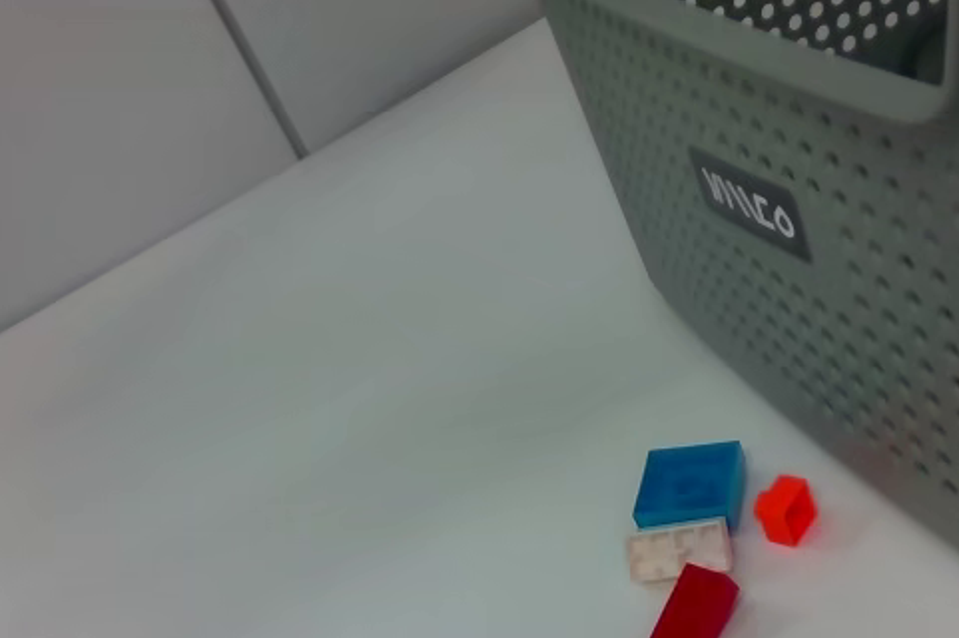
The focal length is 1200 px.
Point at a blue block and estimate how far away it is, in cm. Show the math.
Position in the image: (692, 483)
Edge pixels: (642, 482), (743, 486)
Span in pixels = sqrt((743 - 642)**2 + (486 - 482)**2) = 101 px
True span ~ 3.3 cm
Depth = focal length * true span / span in pixels = 1200 * 3.3 / 101 = 39.2 cm
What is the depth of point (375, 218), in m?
0.645
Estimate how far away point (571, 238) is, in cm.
55.0
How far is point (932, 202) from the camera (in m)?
0.249
